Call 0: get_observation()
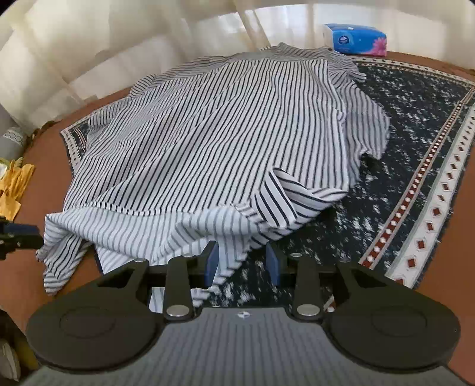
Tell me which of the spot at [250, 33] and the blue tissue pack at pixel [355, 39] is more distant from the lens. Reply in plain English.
the spot at [250, 33]

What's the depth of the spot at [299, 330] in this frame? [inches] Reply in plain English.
Close to 2 in.

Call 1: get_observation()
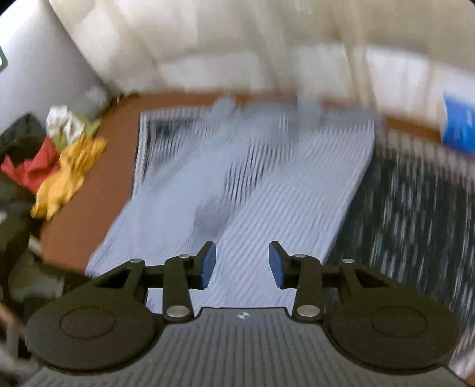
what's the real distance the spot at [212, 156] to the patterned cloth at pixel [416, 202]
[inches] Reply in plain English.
Approximately 13 in.

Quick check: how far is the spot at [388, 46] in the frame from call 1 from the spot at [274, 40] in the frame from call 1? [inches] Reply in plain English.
Estimated: 9 in.

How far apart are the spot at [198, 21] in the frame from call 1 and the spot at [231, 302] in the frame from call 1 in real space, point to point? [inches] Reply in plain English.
Roughly 22 in.

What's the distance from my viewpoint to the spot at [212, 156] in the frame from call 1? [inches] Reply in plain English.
Roughly 14 in.

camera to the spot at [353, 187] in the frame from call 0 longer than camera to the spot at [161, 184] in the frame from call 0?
No

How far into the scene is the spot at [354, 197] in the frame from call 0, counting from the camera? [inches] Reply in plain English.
8 in or so.

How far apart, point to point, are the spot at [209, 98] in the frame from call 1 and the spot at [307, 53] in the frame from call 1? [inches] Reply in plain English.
Roughly 11 in.

